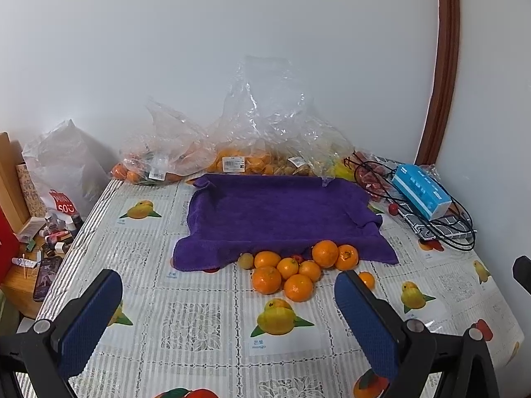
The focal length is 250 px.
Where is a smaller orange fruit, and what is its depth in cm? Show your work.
Location: (298, 288)
Edges: (288, 298), (308, 278)
Apparent size = √((308 − 288)² + (298 − 278)²) = 28 px
True size ≈ 3.9 cm
Distance = focal length × true size ÷ apparent size = 250 × 3.9 ÷ 28 = 34.8 cm
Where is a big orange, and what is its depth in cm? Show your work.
Location: (266, 278)
Edges: (251, 280), (281, 280)
Apparent size = 281 − 251 = 30 px
True size ≈ 4.2 cm
Distance = focal length × true size ÷ apparent size = 250 × 4.2 ÷ 30 = 35.0 cm
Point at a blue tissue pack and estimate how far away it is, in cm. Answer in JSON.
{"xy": [410, 180], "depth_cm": 50.7}
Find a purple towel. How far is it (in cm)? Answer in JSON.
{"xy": [236, 215], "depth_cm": 49.3}
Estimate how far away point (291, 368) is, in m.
0.255
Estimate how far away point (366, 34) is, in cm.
50.5
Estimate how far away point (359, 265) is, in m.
0.392
